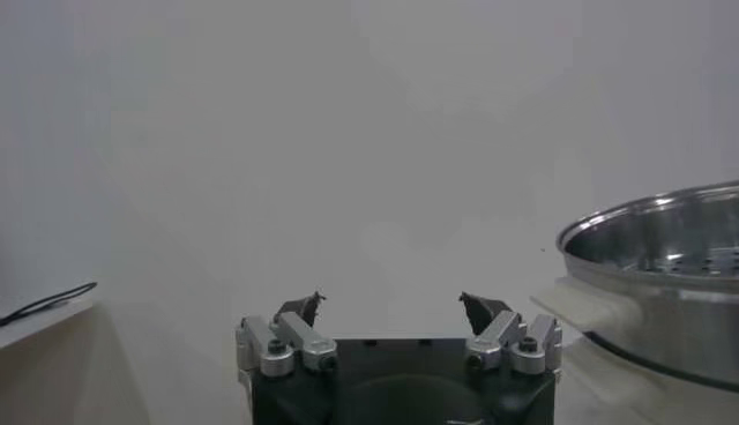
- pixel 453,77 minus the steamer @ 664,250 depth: 0.181 metres.
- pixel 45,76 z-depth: 0.587 metres.
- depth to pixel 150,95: 0.595 metres.
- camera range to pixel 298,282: 0.646 metres.
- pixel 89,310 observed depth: 0.636 metres.
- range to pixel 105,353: 0.649 metres.
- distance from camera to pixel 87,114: 0.596 metres.
